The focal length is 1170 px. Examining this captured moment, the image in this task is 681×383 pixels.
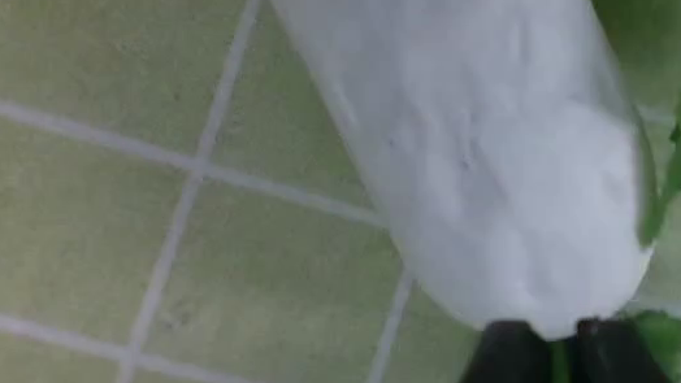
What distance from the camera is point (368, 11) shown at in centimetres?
20.2

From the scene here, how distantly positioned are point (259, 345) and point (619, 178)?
86 millimetres

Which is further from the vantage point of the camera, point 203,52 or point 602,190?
point 203,52

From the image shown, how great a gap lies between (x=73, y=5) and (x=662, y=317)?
14.0 cm

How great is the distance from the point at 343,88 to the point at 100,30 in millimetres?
61

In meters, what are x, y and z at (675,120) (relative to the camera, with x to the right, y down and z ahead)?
(0.073, -0.015, 0.251)

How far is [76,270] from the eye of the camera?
248 millimetres

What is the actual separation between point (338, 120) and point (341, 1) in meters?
0.023

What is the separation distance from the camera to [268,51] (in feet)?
0.812

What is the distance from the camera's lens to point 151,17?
246 millimetres

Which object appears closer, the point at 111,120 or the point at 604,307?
the point at 604,307

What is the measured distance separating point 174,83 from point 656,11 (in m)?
0.104

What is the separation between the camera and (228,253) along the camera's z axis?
24.9cm

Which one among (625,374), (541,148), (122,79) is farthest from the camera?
(122,79)

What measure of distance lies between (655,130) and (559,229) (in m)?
0.061

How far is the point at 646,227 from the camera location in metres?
0.213

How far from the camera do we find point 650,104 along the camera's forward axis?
0.826 ft

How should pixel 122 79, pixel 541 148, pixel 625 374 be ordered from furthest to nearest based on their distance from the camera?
pixel 122 79
pixel 541 148
pixel 625 374

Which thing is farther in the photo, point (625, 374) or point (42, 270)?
point (42, 270)

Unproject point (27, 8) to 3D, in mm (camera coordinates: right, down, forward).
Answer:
(-61, -37, 245)

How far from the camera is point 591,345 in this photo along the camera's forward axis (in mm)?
107

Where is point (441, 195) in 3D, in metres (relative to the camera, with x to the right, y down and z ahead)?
(0.017, 0.001, 0.205)

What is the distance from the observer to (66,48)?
246 millimetres
